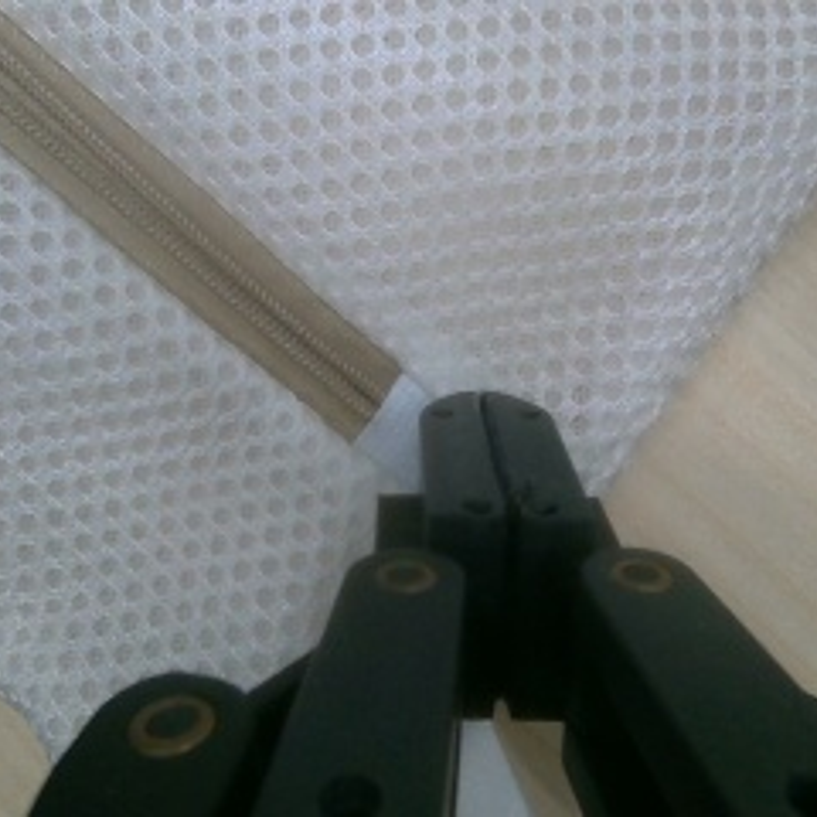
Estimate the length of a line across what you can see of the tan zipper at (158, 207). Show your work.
Real size: about 1.4 cm
Edges: (122, 249), (185, 177)
Size in the image = sqrt((185 - 122)^2 + (249 - 177)^2) = 96 px
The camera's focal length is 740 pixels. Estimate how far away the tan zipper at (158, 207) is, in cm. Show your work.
Distance from the camera = focal length * real size / size in the image = 740 * 1.4 / 96 = 10.8 cm
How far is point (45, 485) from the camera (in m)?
0.104
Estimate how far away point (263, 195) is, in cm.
10.9
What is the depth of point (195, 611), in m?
0.097
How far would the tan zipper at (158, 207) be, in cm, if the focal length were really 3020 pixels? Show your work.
Distance from the camera = focal length * real size / size in the image = 3020 * 1.4 / 96 = 44.0 cm
